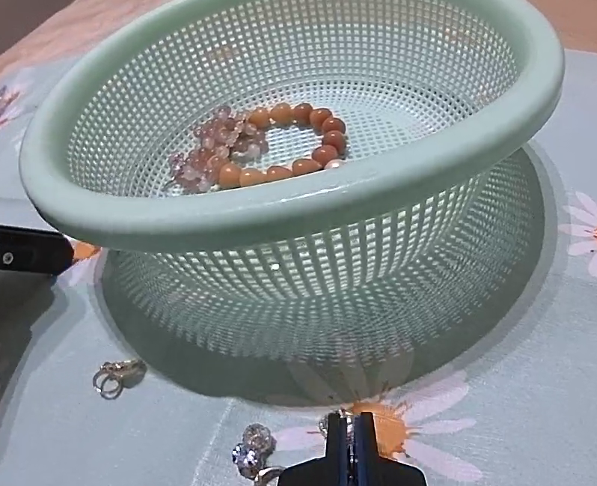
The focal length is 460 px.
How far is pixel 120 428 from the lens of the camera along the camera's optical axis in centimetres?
14.3

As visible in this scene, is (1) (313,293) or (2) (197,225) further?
(1) (313,293)

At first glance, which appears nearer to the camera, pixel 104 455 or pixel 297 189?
pixel 297 189

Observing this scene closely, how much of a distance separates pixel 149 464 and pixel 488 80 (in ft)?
0.672

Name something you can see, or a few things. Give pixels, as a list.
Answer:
- gold charm [349,420]

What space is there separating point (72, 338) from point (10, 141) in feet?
0.862

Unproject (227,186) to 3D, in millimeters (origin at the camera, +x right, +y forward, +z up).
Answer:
(-34, 215, 27)

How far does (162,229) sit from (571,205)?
0.167 m

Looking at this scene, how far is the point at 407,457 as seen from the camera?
12.0 cm

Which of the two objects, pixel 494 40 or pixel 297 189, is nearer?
pixel 297 189

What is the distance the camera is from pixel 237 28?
0.244 metres

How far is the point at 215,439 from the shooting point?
0.134 m

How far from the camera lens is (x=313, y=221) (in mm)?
98

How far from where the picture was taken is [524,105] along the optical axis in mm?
105

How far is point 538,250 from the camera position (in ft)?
0.539

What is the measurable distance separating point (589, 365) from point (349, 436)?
0.292 ft

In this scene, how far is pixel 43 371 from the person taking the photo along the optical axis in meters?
0.166

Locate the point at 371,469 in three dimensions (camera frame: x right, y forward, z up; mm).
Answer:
(15, 88, -47)
